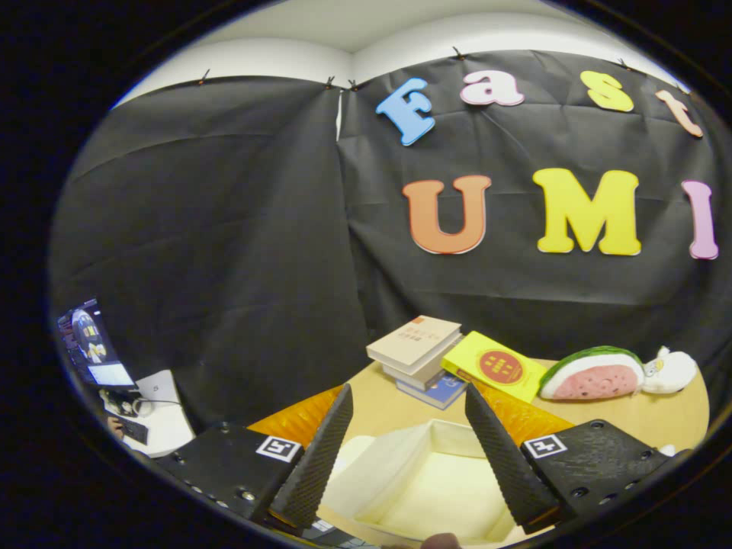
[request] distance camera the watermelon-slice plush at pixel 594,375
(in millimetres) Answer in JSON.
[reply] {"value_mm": 318}
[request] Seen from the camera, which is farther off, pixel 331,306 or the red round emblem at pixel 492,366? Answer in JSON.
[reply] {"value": "pixel 331,306"}
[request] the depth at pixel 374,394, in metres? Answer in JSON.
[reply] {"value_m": 0.596}
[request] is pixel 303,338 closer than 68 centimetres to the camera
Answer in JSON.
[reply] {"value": false}
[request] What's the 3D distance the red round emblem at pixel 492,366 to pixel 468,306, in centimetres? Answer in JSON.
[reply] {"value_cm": 33.8}
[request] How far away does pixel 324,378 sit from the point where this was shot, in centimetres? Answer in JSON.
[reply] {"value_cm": 96.7}
